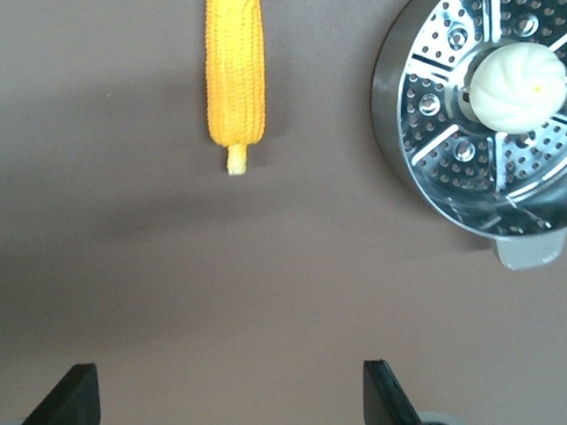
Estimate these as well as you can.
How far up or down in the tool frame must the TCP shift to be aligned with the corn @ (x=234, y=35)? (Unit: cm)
up: 17.3cm
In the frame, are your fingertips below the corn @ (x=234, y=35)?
yes
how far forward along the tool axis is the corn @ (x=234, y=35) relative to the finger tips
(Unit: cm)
22.1cm
